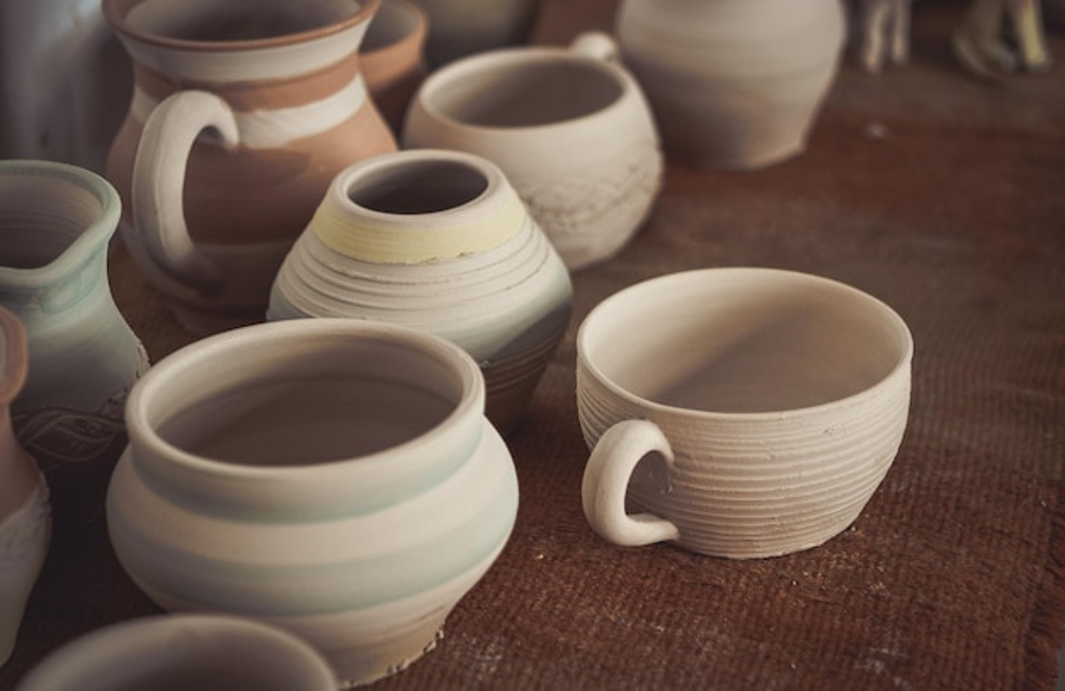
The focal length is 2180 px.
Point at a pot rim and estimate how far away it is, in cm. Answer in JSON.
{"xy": [746, 417], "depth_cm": 71.7}
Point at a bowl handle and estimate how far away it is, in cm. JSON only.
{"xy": [616, 482], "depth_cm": 71.1}
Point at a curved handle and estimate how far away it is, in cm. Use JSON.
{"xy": [170, 182], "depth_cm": 82.5}
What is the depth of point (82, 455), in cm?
74.8
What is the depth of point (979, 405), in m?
0.867
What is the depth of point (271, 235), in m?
0.871
